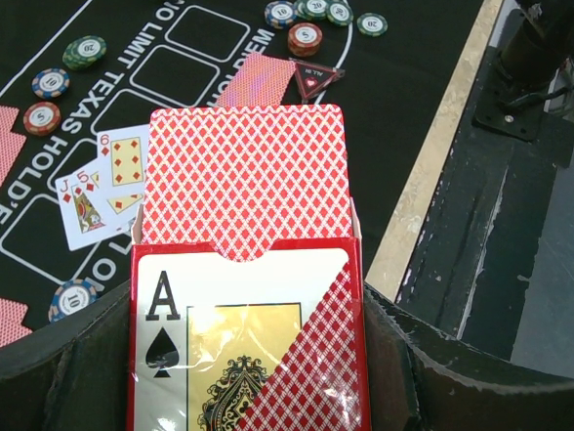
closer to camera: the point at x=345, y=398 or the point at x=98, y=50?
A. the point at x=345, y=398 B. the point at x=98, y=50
A.
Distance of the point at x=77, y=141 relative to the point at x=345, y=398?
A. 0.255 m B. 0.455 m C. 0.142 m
B.
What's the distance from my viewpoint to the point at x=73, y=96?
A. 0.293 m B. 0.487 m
B.
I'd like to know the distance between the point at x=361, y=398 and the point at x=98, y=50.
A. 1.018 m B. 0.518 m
B.
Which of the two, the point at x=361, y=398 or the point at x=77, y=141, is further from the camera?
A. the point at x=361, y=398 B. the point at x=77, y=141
B.
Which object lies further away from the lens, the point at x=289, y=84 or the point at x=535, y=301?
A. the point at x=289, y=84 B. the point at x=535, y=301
A.
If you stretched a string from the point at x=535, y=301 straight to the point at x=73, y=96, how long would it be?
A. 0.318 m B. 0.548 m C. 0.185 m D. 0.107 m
B.
